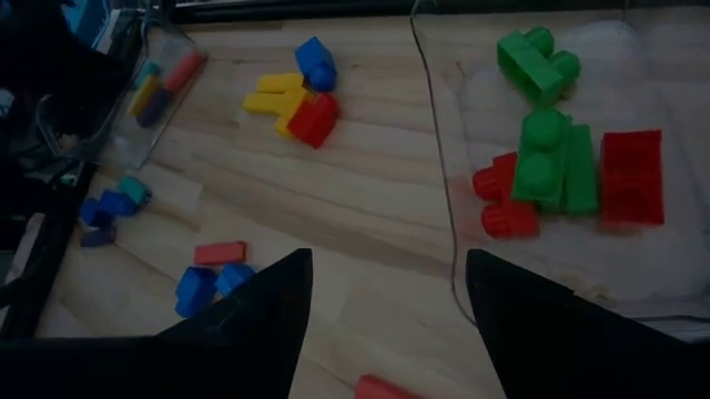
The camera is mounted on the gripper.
how much left or right till im lined up with the small green plastic block at (580, 173)
Give it in cm. Format: JSON Count right as positive. -> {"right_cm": 14.9}
Distance between end-effector fingertips and the red block at (215, 254) in cm? Format: JSON -> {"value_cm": 38.6}
In this picture, how far from the camera is the small green plastic block at (580, 173) in cm? Format: JSON -> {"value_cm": 25.8}
